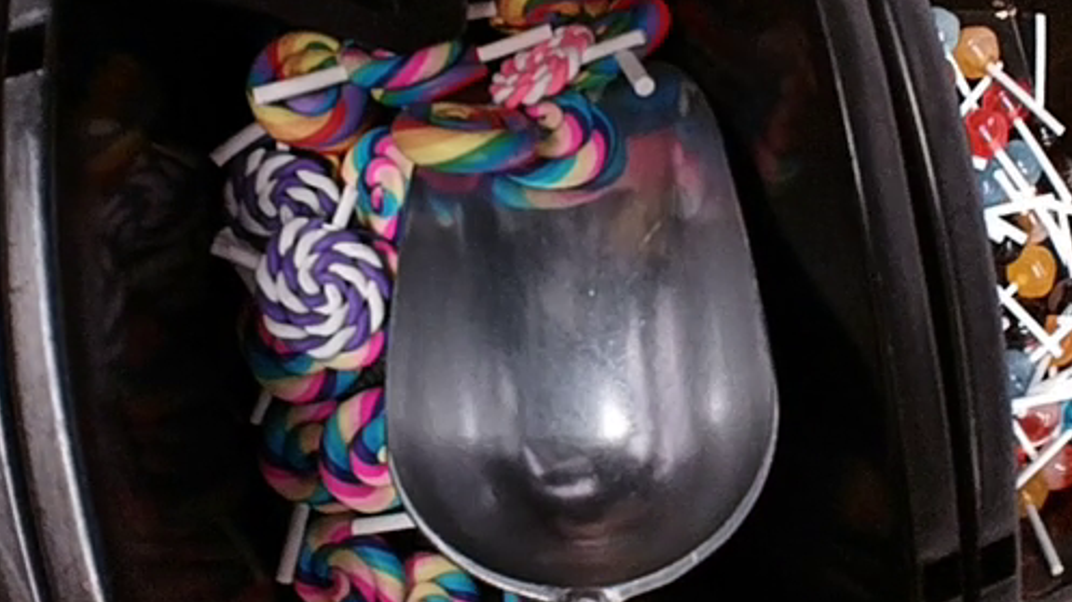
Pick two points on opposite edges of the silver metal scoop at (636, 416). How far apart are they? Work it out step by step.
Physical size ≈ 5.7 cm
Edges: (398, 478), (774, 381)
Size in the image = √((774 − 398)² + (478 − 381)²) = 388 px
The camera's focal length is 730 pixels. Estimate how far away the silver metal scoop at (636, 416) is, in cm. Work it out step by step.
Depth = focal length × physical size / size in the image = 730 × 5.7 / 388 = 10.7 cm
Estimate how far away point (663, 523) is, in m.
0.10
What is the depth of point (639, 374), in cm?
11.2
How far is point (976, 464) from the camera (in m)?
0.09
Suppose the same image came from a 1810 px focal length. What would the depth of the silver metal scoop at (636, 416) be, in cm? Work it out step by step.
Depth = focal length × physical size / size in the image = 1810 × 5.7 / 388 = 26.6 cm
